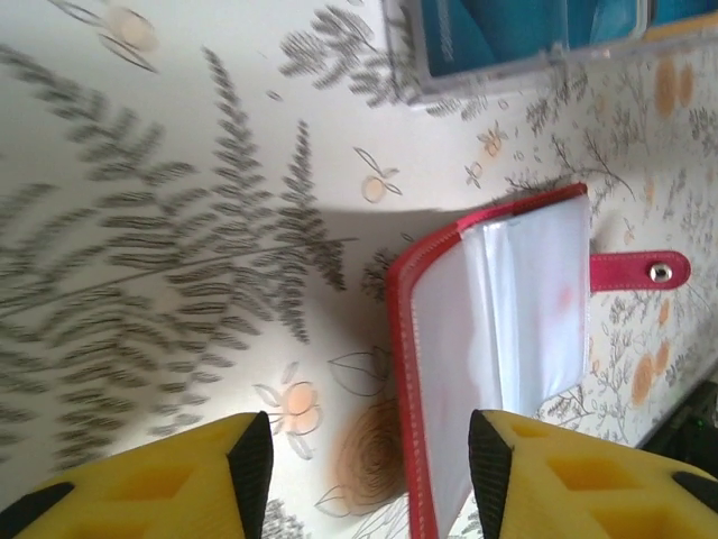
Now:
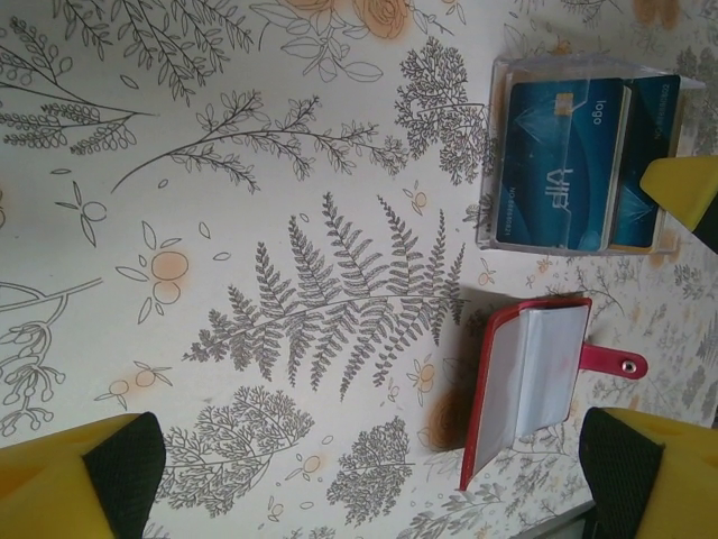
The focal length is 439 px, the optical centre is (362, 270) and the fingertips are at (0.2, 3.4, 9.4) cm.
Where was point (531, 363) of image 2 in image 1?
[506, 313]
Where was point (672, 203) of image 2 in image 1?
out of view
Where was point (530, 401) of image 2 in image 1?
[518, 371]
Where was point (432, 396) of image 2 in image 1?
[328, 433]
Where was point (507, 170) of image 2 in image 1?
out of view
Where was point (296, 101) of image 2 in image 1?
out of view
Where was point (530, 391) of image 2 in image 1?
[514, 356]
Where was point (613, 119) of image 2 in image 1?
out of view
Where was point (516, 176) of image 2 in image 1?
out of view
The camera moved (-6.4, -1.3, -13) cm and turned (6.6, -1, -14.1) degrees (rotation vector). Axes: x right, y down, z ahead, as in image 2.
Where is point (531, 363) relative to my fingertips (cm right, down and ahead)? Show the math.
Match in image 1: (506, 313)
Lens distortion: small
Without the rotation = (506, 313) rotated by (-6.6, 1, 14.1) degrees = (496, 401)
Shift in y = 401 - 363 = 38 px
Pixels from centre = 401 - 270 = 131 px
Depth = (focal length × move down - pixels from centre × move ahead) / shift = (439 × (-1.3) - 131 × (-13)) / 38 = (-570.7 - (-1703)) / 38 = 1132.3 / 38 = 29.8 cm
Right of the camera = (x - centre x) × depth / focal length = (531 - 362) × 29.8 / 439 = 11.5 cm
Down from the camera = (y - centre y) × depth / focal length = (363 - 270) × 29.8 / 439 = 6.3 cm
From the fingertips = (right, down, depth) - fingertips = (11.5, 6.3, 29.8) - (0.2, 3.4, 9.4) = (11.3, 2.9, 20.4) cm
Would closing now pinch that exact spot? no
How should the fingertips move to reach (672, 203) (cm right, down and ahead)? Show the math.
Match in image 1: out of view, so can't triangulate
Estimated depth ≈ 20.2 cm
Right of the camera ≈ 14.5 cm
Down from the camera ≈ -3.1 cm
From the fingertips = (right, down, depth) - fingertips = (14.5, -3.1, 20.2) - (0.2, 3.4, 9.4) = (14.3, -6.5, 10.8) cm
Would closing now pinch that exact spot? no
